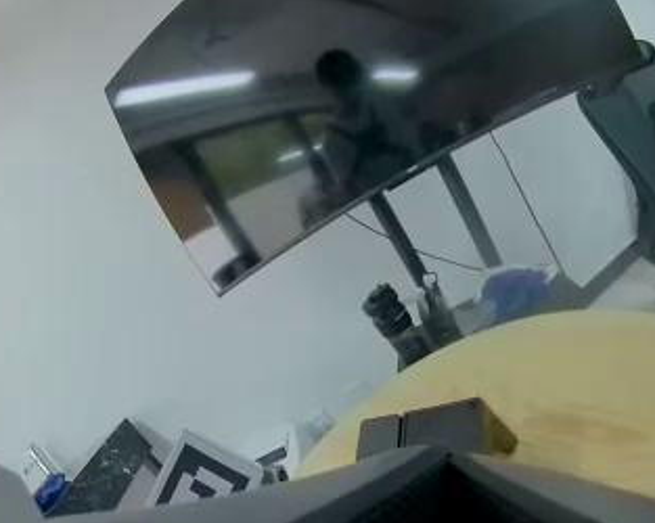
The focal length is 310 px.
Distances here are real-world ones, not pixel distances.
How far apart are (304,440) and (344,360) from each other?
0.310 metres

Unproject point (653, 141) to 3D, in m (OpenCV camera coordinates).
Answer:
(1.087, -0.481, 0.687)

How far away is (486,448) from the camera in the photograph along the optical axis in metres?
0.163

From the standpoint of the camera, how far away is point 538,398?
245 mm

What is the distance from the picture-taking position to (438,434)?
0.194m

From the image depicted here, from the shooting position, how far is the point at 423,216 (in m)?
1.115

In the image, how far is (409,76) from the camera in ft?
1.933

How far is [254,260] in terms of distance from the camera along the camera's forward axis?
2.690 feet

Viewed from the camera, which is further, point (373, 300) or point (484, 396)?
point (373, 300)

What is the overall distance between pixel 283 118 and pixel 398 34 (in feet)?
0.969

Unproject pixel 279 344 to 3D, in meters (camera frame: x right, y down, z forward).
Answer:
(-0.174, 0.281, 1.116)

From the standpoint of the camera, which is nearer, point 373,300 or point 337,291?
point 373,300

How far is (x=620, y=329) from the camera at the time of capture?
0.234 meters

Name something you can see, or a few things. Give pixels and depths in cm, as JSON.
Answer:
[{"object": "phone", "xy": [423, 434], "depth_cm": 20.3}]

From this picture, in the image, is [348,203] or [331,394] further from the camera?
[331,394]

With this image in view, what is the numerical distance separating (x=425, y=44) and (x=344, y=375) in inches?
41.07

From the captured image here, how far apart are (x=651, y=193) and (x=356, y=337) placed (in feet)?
3.592

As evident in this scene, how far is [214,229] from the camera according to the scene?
2.710 ft
